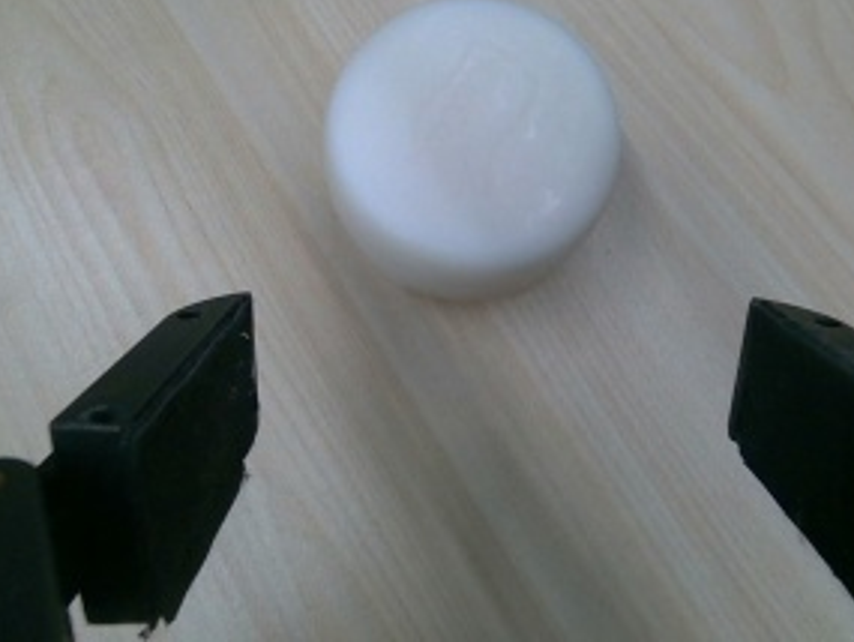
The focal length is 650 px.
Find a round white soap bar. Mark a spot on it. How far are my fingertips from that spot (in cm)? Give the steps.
Where the fingertips would meet: pixel (482, 319), depth: about 11.2 cm
Round white soap bar: pixel (474, 142), depth: about 13.5 cm
Forward = object depth - fingertip depth = 13.5 - 11.2 = 2.3 cm
Right of the fingertips: about 0.0 cm
Down from the fingertips: about -3.5 cm
Straight-line distance = sqrt(forward^2 + right^2 + down^2) = sqrt(2.3^2 + 0.0^2 + (-3.5)^2) = 4.2 cm
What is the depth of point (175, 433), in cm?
6.9
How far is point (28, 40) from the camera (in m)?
0.175
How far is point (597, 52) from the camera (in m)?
0.178
